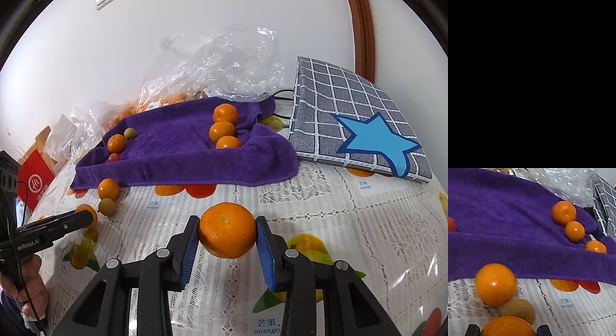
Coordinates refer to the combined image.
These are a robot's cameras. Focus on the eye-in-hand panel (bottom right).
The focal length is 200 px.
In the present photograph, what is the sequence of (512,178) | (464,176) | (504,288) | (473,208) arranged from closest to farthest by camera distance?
(504,288), (473,208), (464,176), (512,178)

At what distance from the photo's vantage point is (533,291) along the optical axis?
7.51 inches

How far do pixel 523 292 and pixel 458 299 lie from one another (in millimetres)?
64

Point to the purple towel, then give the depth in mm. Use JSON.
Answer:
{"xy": [479, 238], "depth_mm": 155}

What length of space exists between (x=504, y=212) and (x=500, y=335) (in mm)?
213

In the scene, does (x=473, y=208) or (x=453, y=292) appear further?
(x=473, y=208)

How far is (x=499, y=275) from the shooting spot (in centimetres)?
14.7

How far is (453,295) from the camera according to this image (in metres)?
0.146

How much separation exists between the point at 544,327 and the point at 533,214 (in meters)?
0.237

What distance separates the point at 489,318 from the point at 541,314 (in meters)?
0.050

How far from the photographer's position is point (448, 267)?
0.491 ft

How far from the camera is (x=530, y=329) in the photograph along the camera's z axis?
0.359ft

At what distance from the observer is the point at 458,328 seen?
0.411 ft

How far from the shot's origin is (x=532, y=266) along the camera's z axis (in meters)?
0.193

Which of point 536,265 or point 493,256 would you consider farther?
point 536,265

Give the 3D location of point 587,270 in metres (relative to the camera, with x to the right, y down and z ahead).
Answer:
(0.069, 0.022, 0.236)

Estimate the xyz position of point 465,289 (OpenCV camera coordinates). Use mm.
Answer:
(-56, 31, 157)

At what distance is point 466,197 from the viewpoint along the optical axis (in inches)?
10.87
